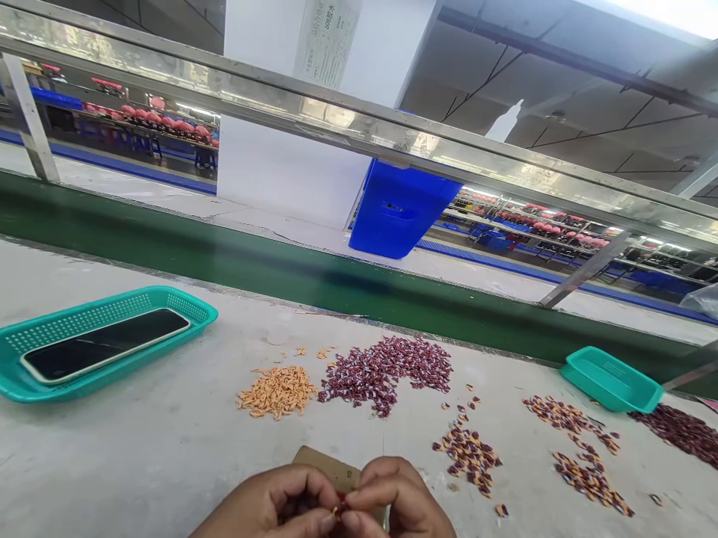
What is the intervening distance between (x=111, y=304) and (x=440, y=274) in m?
1.00

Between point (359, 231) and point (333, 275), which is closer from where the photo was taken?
point (333, 275)

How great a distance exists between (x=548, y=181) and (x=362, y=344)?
1.641ft

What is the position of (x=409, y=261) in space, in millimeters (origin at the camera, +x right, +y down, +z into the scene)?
(230, -48, 1084)

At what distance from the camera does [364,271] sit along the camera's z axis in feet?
2.79

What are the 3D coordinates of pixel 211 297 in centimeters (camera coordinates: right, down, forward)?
(-30.8, 7.9, 49.3)

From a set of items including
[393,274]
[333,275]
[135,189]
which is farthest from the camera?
[135,189]

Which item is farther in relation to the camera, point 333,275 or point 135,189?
point 135,189

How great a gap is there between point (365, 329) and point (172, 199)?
1.06 m

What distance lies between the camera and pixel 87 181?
35.83 inches

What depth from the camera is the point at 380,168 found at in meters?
0.79

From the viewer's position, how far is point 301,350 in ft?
1.40

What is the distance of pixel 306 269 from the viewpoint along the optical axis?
30.24 inches

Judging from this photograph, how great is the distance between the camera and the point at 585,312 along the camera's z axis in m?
1.17

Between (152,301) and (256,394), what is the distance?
28.5 cm

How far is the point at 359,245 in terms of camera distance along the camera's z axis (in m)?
1.02

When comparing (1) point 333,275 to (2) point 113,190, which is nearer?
(1) point 333,275

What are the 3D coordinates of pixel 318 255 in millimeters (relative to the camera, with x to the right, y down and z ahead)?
(-147, -66, 865)

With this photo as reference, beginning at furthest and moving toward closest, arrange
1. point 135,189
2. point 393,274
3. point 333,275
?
1. point 135,189
2. point 393,274
3. point 333,275

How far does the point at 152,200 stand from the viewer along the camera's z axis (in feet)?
2.98

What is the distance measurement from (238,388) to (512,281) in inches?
53.05

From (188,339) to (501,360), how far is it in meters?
0.66

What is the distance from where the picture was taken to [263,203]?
48.51 inches
